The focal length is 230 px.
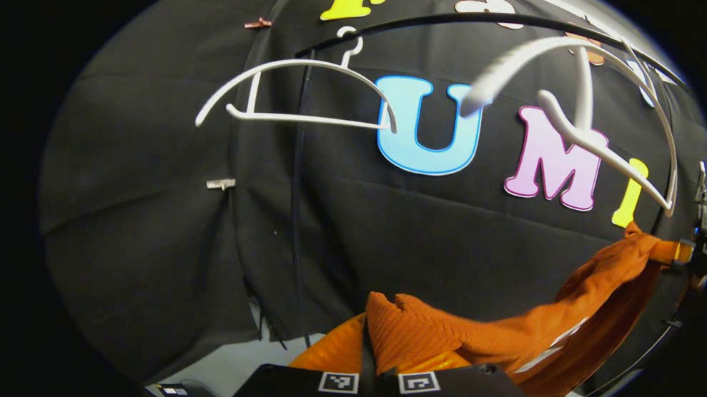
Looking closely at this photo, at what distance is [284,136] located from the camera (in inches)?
27.91

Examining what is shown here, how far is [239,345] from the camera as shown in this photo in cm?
82.5

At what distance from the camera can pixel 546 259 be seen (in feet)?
1.668

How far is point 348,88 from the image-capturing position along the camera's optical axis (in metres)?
0.603

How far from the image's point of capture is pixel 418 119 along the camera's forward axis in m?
0.562

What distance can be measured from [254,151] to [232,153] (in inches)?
4.50

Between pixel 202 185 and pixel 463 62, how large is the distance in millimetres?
941

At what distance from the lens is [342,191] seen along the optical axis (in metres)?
0.692

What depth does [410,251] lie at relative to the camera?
66.4 cm

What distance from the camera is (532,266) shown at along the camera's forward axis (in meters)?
0.531

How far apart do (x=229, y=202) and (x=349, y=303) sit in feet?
2.145

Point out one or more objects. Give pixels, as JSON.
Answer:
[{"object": "vertical black post", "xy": [296, 205]}, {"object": "black rail", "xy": [492, 18]}, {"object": "white hanger", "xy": [585, 113]}, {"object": "orange ribbed knit garment", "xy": [485, 330]}]

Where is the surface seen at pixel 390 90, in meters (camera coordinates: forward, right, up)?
(0.563, 0.095, 0.342)

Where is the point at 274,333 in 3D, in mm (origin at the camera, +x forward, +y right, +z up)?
(904, -413, -746)

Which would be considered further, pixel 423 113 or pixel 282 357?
pixel 282 357

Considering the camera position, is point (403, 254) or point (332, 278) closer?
point (403, 254)

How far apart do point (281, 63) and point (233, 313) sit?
1.100 meters
